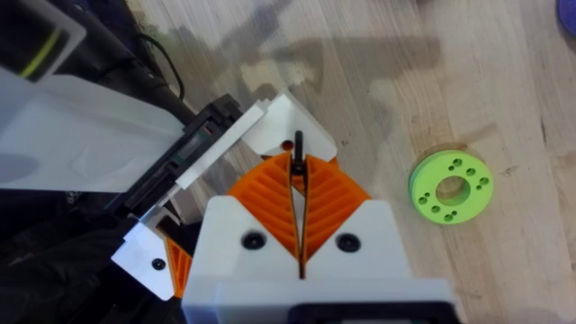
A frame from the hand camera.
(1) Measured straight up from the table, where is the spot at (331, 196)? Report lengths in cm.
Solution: 25.0 cm
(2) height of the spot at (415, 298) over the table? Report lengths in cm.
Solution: 31.0 cm
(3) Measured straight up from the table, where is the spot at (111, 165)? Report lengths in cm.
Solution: 22.4 cm
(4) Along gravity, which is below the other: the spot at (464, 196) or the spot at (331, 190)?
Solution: the spot at (464, 196)
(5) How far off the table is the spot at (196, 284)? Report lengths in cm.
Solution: 30.0 cm
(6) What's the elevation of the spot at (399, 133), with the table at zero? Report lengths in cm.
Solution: 0.0 cm
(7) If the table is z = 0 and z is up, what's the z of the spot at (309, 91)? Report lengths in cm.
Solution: 0.0 cm
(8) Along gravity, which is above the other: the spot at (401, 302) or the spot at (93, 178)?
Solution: the spot at (401, 302)
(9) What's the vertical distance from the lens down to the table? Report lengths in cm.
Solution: 37.9 cm
